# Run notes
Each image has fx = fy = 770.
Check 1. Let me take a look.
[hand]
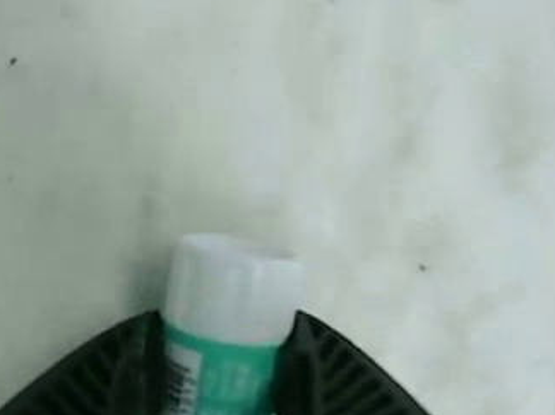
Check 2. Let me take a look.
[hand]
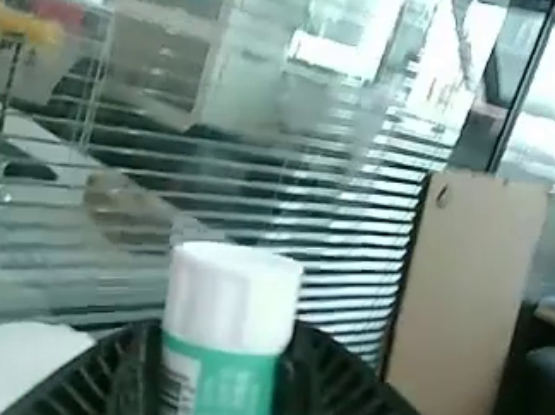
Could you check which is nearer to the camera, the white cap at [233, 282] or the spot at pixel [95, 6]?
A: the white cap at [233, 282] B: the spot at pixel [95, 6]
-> A
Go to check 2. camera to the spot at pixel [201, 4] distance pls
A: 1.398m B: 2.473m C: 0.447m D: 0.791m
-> D
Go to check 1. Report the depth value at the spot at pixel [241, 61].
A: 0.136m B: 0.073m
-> A
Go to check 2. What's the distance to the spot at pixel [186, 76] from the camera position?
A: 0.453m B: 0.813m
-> B
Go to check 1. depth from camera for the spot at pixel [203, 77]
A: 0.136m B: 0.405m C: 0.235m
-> A
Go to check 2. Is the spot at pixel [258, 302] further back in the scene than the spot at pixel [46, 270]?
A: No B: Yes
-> A
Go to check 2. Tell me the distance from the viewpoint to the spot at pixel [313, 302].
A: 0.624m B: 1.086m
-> B
